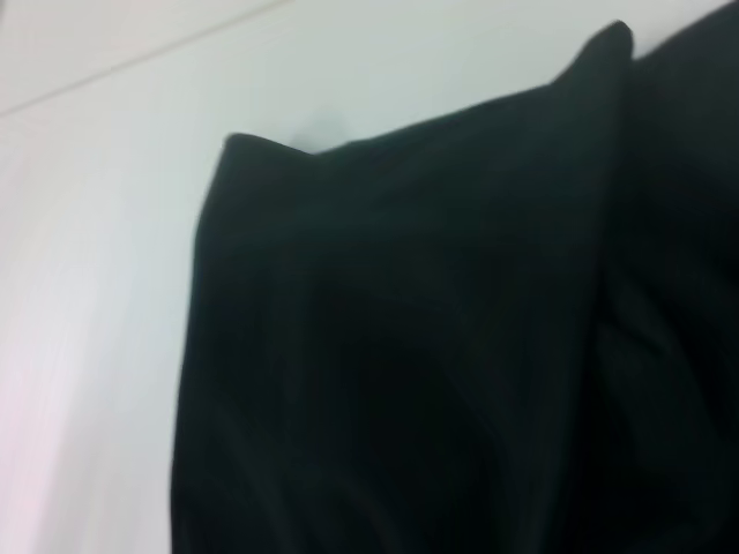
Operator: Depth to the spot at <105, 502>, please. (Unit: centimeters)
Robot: 38.2 centimeters.
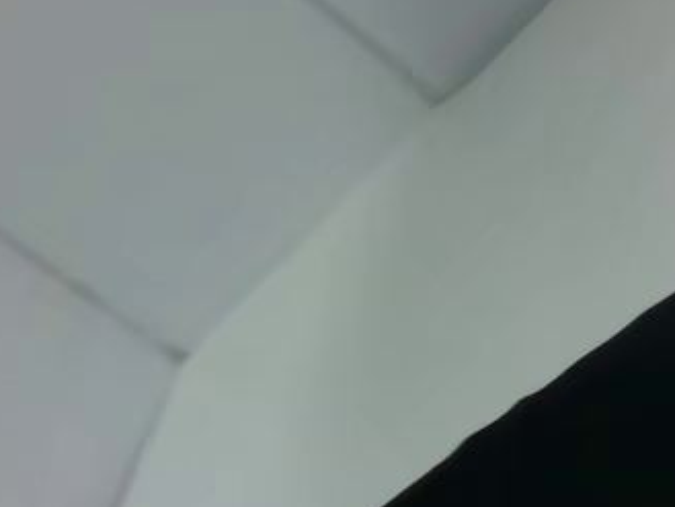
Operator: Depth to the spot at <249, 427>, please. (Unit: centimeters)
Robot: 92.7 centimeters.
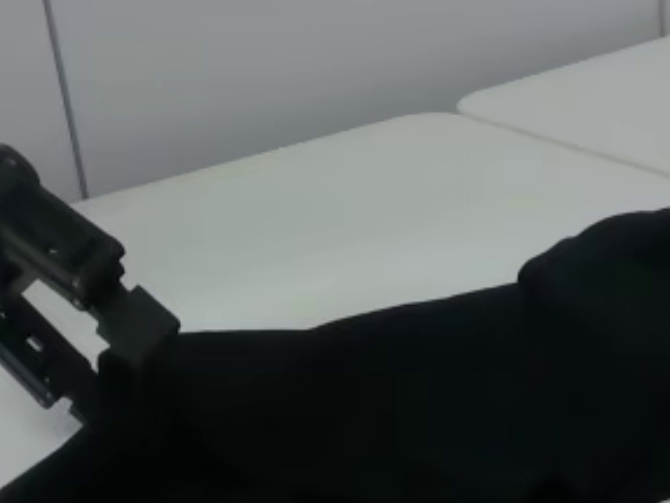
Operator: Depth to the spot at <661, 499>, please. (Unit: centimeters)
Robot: 41.4 centimeters.
